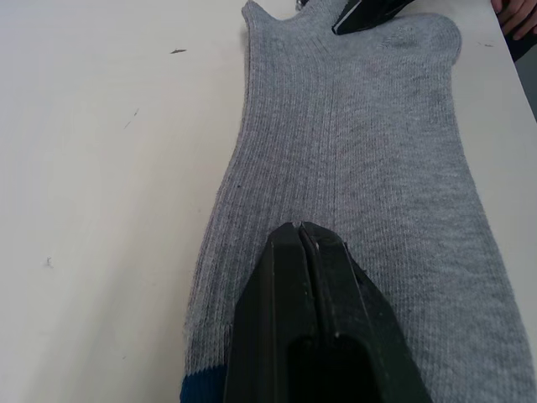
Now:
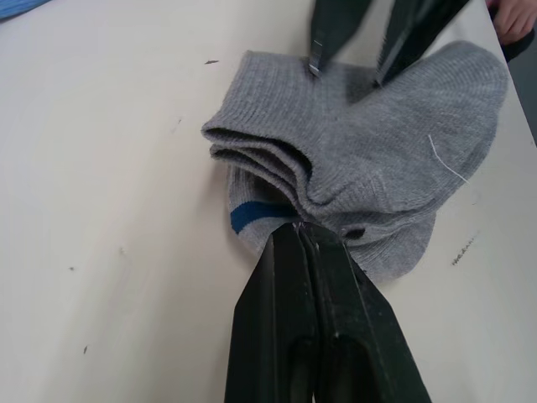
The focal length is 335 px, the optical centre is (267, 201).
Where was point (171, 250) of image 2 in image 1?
[102, 254]
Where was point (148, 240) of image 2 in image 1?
[77, 242]
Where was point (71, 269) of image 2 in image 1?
out of view
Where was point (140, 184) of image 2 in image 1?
[78, 177]
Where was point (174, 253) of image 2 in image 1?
[105, 258]
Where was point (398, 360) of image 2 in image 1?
on the gripper
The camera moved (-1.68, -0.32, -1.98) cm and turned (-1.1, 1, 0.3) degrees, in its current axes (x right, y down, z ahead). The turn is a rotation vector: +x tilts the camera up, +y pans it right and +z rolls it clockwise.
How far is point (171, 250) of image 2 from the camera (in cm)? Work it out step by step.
In image 1: (102, 254)
Lens distortion: small
Without the rotation = (102, 254) rotated by (1.1, -1, -0.3) degrees = (95, 249)
Disparity in x = 95 - 171 = -76 px
Pixels from centre = 95 - 267 = -172 px
Depth = (focal length · move right - pixels from centre · move ahead) / disparity = (335 · (-1.68) - (-172) · (-1.98)) / (-76) = (-562.8 - 340.56) / (-76) = -903.36 / (-76) = 11.9 cm
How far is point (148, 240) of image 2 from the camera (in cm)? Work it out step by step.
In image 1: (77, 242)
Lens distortion: small
Without the rotation = (77, 242) rotated by (1.1, -1, -0.3) degrees = (70, 237)
Disparity in x = 70 - 148 = -78 px
Pixels from centre = 70 - 267 = -197 px
Depth = (focal length · move right - pixels from centre · move ahead) / disparity = (335 · (-1.68) - (-197) · (-1.98)) / (-78) = (-562.8 - 390.06) / (-78) = -952.86 / (-78) = 12.2 cm
